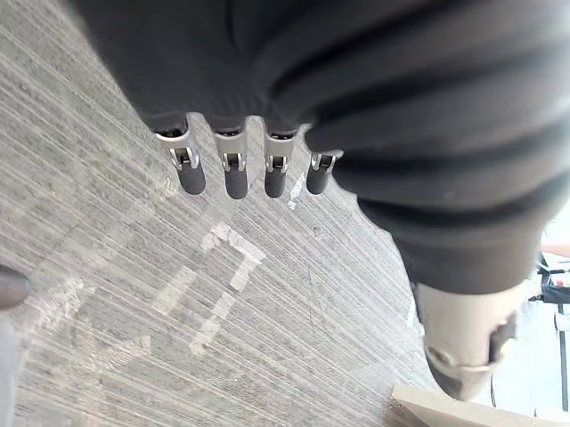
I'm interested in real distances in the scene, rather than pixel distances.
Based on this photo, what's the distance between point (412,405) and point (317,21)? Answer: 102.0 centimetres or so.
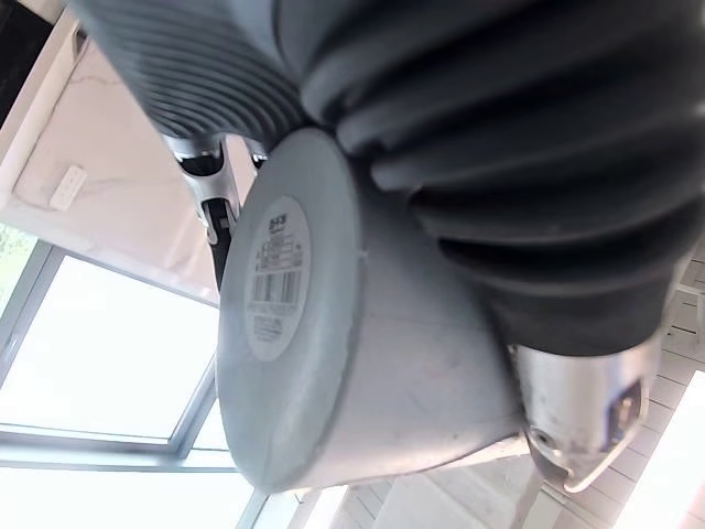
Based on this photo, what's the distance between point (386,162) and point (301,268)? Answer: 3.1 centimetres or so.
